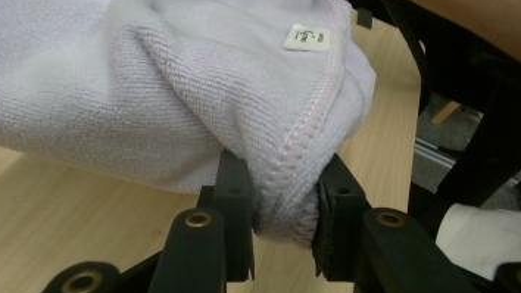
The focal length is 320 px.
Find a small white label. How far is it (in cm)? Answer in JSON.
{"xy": [309, 39], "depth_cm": 12.3}
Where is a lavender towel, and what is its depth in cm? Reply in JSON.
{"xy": [156, 83], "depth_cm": 9.4}
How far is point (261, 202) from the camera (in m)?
0.089
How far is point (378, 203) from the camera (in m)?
0.244
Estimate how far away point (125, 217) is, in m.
0.196
